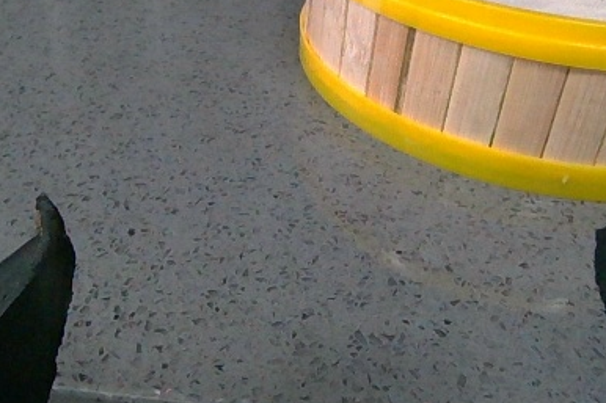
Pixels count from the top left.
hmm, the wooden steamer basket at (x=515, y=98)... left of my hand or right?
Right
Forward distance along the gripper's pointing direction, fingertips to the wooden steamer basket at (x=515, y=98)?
11.4 cm
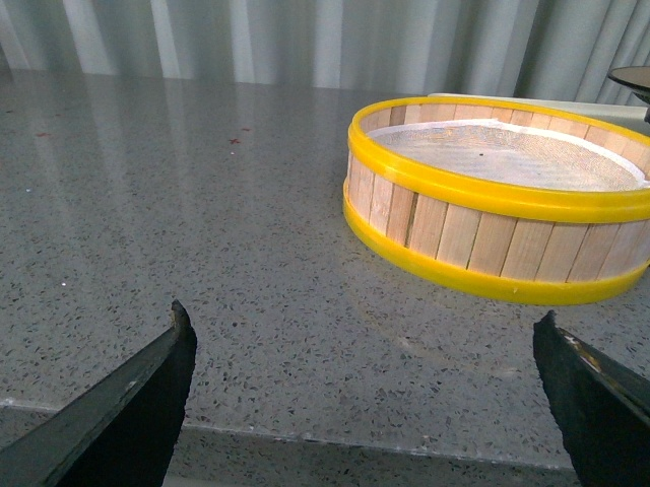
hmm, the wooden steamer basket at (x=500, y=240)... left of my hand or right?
Right
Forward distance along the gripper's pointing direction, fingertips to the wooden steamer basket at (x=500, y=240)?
11.0 cm
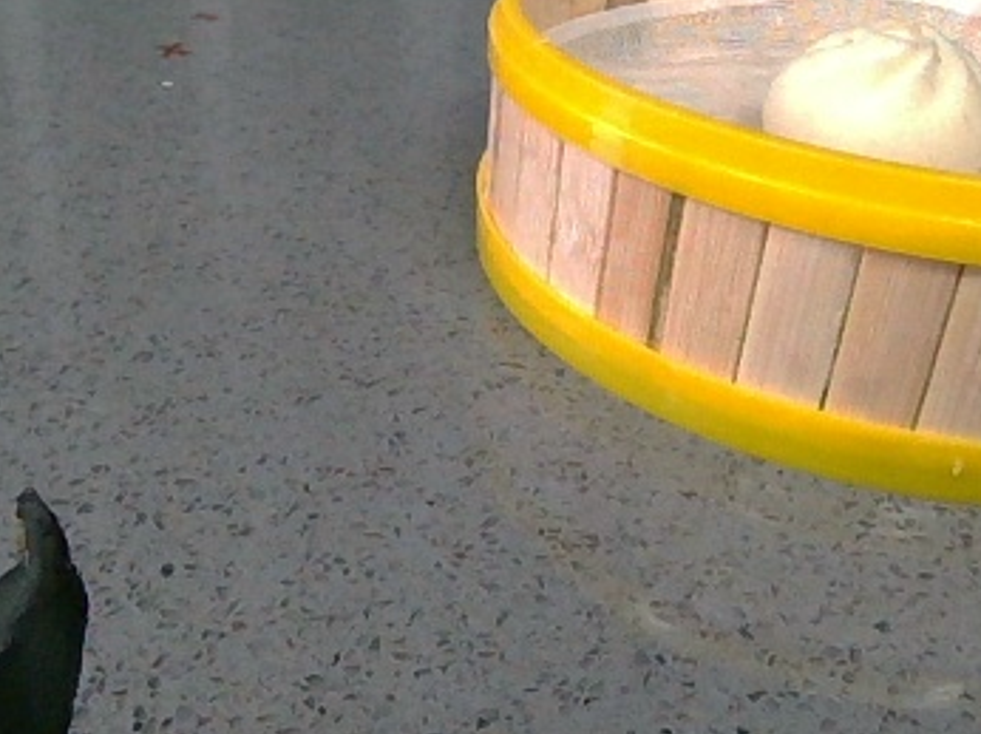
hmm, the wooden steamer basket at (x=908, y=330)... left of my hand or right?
Right
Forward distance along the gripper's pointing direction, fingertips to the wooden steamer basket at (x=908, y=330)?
10.9 cm
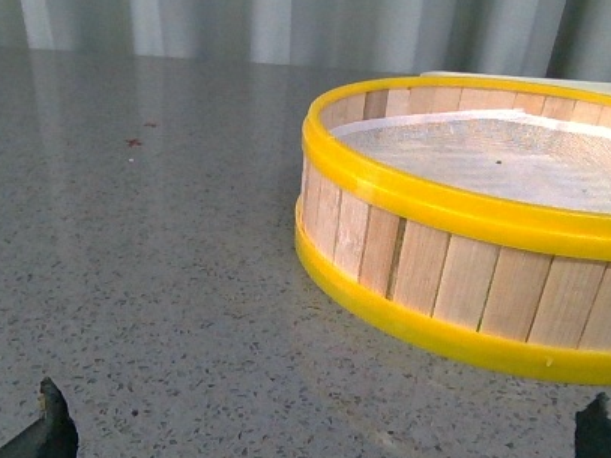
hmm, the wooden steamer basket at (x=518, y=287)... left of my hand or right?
Right
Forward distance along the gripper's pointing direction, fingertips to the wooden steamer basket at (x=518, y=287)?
11.1 cm
